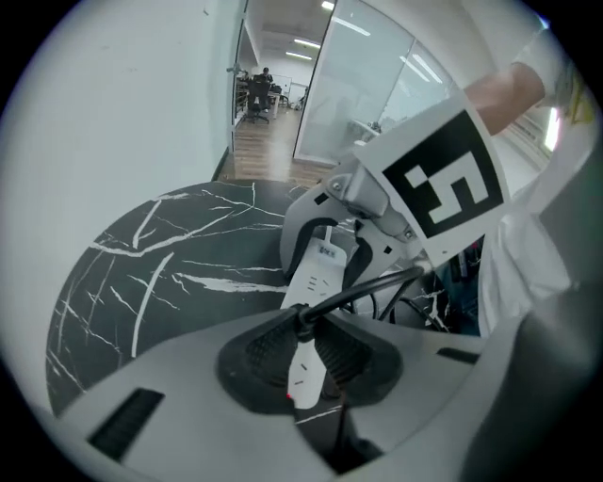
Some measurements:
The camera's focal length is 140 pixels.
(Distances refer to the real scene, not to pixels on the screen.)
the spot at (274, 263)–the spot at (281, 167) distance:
185 centimeters
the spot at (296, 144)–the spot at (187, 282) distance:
215 centimeters
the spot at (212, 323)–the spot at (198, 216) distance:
17 centimeters
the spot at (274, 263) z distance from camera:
20 centimeters
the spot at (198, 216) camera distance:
21 centimeters
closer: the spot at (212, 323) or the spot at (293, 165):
the spot at (212, 323)
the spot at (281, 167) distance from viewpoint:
172 centimeters
